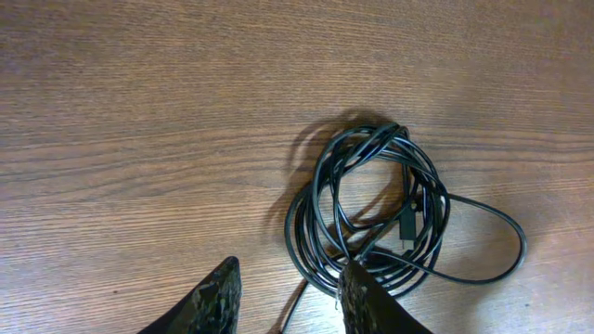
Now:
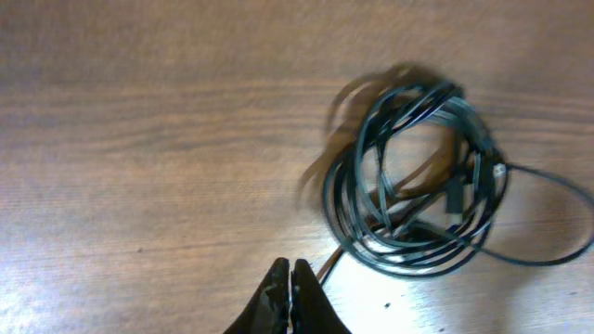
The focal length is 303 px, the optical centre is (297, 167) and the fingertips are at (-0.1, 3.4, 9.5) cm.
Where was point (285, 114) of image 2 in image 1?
[249, 158]
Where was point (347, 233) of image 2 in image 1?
[310, 264]
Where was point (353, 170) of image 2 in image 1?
[311, 205]
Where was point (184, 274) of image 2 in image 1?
[157, 312]
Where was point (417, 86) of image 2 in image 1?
[364, 129]
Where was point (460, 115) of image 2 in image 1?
[406, 151]
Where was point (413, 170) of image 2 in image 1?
[369, 201]
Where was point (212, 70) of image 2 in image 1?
[179, 123]
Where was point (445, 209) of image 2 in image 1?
[399, 235]
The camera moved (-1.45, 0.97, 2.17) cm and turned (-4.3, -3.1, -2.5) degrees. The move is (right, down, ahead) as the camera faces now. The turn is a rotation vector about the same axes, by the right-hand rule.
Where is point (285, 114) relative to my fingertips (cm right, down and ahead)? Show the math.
Same point in image 1: (249, 158)
Lens distortion: small
With the camera's turn undone = (249, 158) rotated by (4.3, 3.1, 2.5) degrees = (266, 134)
Shift in y = 134 - 114 = 20 px
Pixels from centre = 134 - 167 = -33 px
Depth = (focal length * move down - pixels from centre * move ahead) / shift = (303 * 0.97 - (-33) * 2.17) / 20 = (293.91 - (-71.61)) / 20 = 365.52 / 20 = 18.3 cm
Right of the camera = (x - centre x) * depth / focal length = (285 - 297) * 18.3 / 303 = -0.7 cm
Down from the camera = (y - centre y) * depth / focal length = (114 - 167) * 18.3 / 303 = -3.2 cm
From the fingertips = (right, down, depth) - fingertips = (-0.7, -3.2, 18.3) - (-0.1, 3.4, 9.5) = (-0.6, -6.6, 8.8) cm
Between the fingers? no
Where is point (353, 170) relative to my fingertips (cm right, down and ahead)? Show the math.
Same point in image 1: (311, 205)
Lens distortion: small
With the camera's turn undone = (311, 205) rotated by (4.3, 3.1, 2.5) degrees = (326, 183)
Shift in x = 326 - 353 = -27 px
Pixels from centre = 326 - 297 = 29 px
Depth = (focal length * move right - pixels from centre * move ahead) / shift = (303 * (-1.45) - 29 * 2.17) / (-27) = (-439.35 - 62.93) / (-27) = -502.28 / (-27) = 18.6 cm
Right of the camera = (x - centre x) * depth / focal length = (353 - 297) * 18.6 / 303 = 3.4 cm
Down from the camera = (y - centre y) * depth / focal length = (170 - 167) * 18.6 / 303 = 0.2 cm
From the fingertips = (right, down, depth) - fingertips = (3.4, 0.2, 18.6) - (-0.1, 3.4, 9.5) = (3.5, -3.2, 9.1) cm
Between the fingers? no
